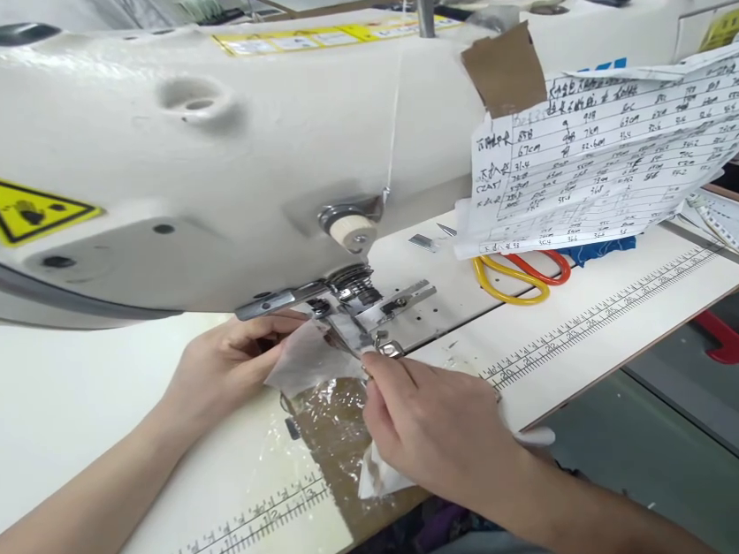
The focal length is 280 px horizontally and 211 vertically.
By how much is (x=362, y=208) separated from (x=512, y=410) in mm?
229

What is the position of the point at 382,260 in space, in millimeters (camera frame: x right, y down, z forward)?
(16, -25, 320)

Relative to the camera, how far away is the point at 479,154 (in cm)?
10.1

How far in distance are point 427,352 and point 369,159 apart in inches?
8.60

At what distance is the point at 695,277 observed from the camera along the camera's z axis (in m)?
0.207

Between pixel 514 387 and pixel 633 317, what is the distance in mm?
143

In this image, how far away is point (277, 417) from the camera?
259 mm

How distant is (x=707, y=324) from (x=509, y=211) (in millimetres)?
1119

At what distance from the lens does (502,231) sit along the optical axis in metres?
0.166

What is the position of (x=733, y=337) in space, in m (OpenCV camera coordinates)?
(1.095, 0.252, 0.609)

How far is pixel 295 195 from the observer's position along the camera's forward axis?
0.322ft

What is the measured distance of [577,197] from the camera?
0.149 metres

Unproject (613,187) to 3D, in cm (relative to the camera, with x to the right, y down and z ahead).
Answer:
(15.8, -7.8, 14.7)

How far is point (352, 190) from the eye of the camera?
0.101 metres

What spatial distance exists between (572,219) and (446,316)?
0.157 m

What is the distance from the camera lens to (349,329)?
27.5 cm

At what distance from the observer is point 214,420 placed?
0.774ft
